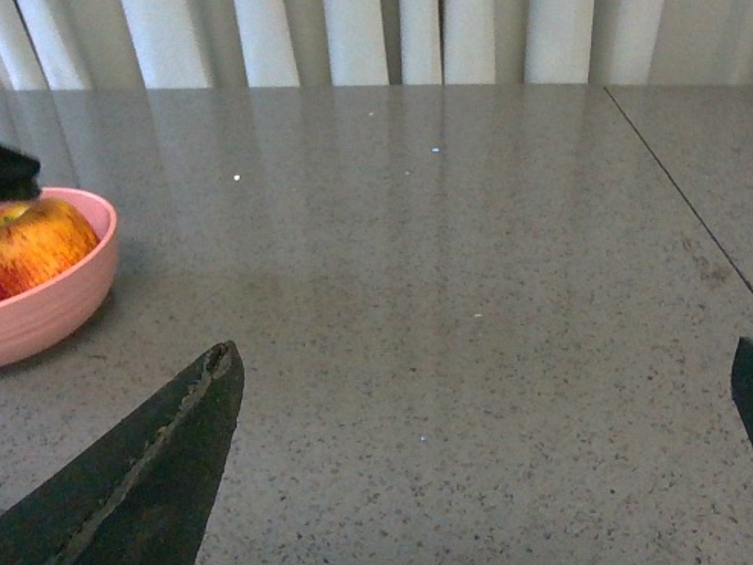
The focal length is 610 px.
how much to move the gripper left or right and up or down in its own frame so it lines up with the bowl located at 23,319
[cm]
left: 19.9 cm; down: 11.7 cm
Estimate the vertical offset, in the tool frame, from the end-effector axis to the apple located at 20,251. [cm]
down: 9.8 cm
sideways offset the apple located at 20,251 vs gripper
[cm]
left: 21.1 cm
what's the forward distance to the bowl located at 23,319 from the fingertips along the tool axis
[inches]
5.9 in
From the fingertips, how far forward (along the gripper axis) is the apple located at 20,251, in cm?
18.0 cm
